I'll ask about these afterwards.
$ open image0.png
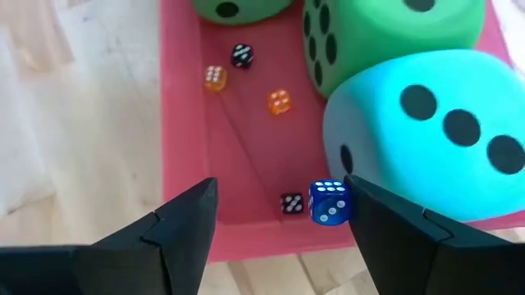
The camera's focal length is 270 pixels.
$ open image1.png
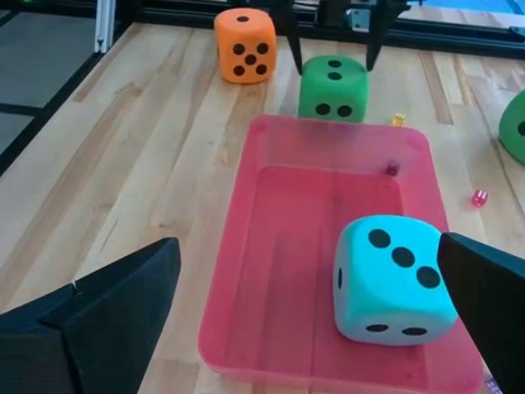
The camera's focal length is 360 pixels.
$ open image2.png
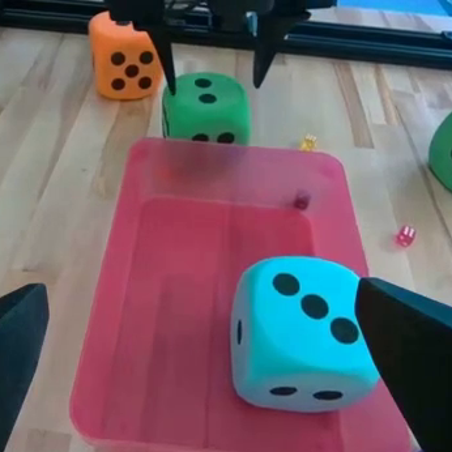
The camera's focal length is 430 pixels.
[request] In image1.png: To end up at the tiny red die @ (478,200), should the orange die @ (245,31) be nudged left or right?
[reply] Right.
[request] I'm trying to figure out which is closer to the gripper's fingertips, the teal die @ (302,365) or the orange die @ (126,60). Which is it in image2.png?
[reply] The teal die.
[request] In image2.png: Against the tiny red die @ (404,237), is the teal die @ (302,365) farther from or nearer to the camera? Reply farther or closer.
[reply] Closer.
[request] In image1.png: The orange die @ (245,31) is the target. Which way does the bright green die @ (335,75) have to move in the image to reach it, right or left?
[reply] Left.
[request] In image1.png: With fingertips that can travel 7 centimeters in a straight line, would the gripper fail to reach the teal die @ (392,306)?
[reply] Yes.
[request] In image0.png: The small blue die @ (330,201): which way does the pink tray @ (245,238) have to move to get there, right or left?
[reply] Right.
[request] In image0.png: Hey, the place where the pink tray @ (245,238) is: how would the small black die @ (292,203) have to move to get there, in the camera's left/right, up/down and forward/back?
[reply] Left: 3.2 centimeters, down: 2.3 centimeters and back: 0.1 centimeters.
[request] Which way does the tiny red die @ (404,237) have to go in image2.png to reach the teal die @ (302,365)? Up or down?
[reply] Down.
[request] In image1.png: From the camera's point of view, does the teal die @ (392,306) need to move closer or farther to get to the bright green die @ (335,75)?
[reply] Farther.
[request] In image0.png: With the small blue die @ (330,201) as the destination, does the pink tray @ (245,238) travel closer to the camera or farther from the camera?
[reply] Closer.
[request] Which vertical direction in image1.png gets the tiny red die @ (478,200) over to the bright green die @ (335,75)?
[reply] Up.
